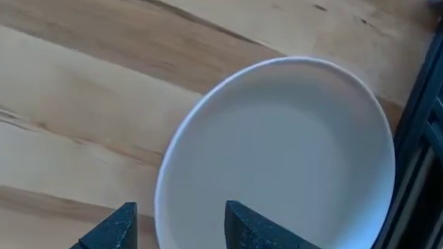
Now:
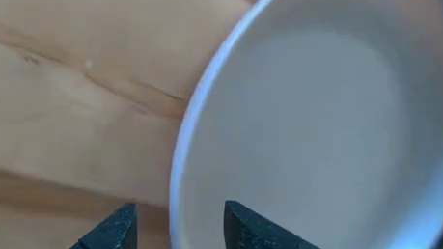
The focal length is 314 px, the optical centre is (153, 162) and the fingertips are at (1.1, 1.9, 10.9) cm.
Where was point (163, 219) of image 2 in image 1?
[152, 224]
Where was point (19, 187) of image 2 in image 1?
[74, 208]
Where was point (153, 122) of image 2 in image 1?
[146, 168]
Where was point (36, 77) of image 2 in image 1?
[81, 151]
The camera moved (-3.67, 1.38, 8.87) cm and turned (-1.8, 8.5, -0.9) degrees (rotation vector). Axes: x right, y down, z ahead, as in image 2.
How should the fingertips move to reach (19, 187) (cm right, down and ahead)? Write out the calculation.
Match in image 1: (74, 208)
Lens distortion: small, but the point shifts too little to triangulate reliably
Depth ≈ 11.2 cm
Right of the camera = (x - centre x) * depth / focal length = (19 - 153) * 11.2 / 314 = -4.8 cm
Down from the camera = (y - centre y) * depth / focal length = (187 - 162) * 11.2 / 314 = 0.9 cm
From the fingertips = (right, down, depth) - fingertips = (-4.8, 0.9, 11.2) - (1.1, 1.9, 10.9) = (-5.9, -1.0, 0.3) cm
If I closed now, would that point be between the fingertips? no
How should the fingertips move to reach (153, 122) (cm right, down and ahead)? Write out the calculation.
Match in image 1: (146, 168)
Lens distortion: small
Without the rotation = (146, 168) rotated by (1.8, -8.5, 0.9) degrees = (99, 158)
Shift in x = 99 - 153 = -54 px
Pixels from centre = 99 - 153 = -54 px
Depth = (focal length * move right - pixels from centre * move ahead) / shift = (314 * (-3.67) - (-54) * 8.87) / (-54) = (-1152.38 - (-478.98)) / (-54) = -673.4 / (-54) = 12.5 cm
Right of the camera = (x - centre x) * depth / focal length = (153 - 153) * 12.5 / 314 = 0.0 cm
Down from the camera = (y - centre y) * depth / focal length = (122 - 162) * 12.5 / 314 = -1.6 cm
From the fingertips = (right, down, depth) - fingertips = (0.0, -1.6, 12.5) - (1.1, 1.9, 10.9) = (-1.1, -3.5, 1.6) cm
If I closed now, would that point be between the fingertips? no
